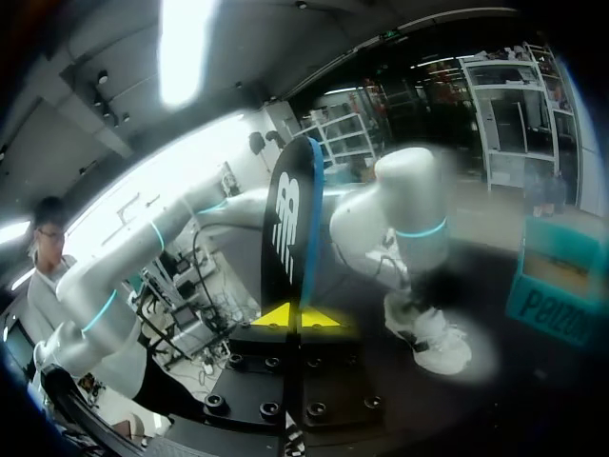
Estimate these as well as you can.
further back: the spot at pixel <449, 163> or the spot at pixel <164, 332>: the spot at pixel <449, 163>
nearest pick (the spot at pixel <351, 305>, the spot at pixel <263, 174>): the spot at pixel <351, 305>
the spot at pixel <225, 75> depth from viewpoint: 2.99 metres
